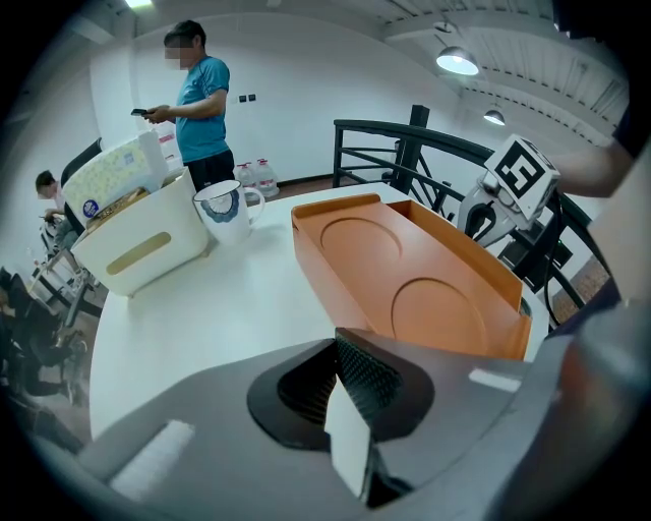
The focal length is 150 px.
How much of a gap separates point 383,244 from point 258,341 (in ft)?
0.552

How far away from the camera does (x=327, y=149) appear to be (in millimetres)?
1917

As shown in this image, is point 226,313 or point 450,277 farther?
point 226,313

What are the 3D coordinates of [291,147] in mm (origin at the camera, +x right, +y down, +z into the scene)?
(-487, -1482, 1749)

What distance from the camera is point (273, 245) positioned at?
0.251 meters

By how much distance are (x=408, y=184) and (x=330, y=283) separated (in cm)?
182.8

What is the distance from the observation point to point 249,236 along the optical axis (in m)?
0.267

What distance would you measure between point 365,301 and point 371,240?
0.065m

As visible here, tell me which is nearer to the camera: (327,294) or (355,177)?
(327,294)

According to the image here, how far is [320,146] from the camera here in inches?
73.49

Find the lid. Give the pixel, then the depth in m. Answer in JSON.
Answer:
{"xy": [407, 275], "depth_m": 0.127}

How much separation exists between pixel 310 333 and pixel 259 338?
56 millimetres

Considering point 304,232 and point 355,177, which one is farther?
point 355,177

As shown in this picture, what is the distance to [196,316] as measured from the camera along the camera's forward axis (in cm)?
15.5

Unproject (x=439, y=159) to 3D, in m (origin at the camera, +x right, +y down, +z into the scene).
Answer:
(1.698, -1.514, 1.789)

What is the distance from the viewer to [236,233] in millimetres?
236

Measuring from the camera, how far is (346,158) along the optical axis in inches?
80.83

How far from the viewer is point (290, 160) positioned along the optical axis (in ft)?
6.074

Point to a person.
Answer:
[198,103]
